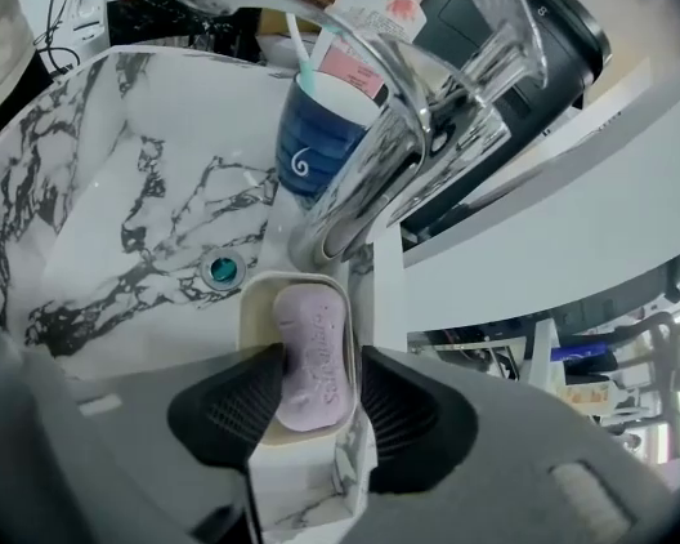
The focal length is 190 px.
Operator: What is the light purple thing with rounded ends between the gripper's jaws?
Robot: It is a bar of soap.
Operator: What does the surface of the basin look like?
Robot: It is white with dark grey marble-like veins.
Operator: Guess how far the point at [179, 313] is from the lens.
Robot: Close to 195 millimetres.
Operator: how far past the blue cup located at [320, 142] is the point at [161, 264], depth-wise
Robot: Around 79 millimetres deeper.
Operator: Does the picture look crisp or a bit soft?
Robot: A bit soft
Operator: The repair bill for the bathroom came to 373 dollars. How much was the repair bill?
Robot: 373 dollars
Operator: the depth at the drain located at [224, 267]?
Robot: Maybe 238 millimetres.
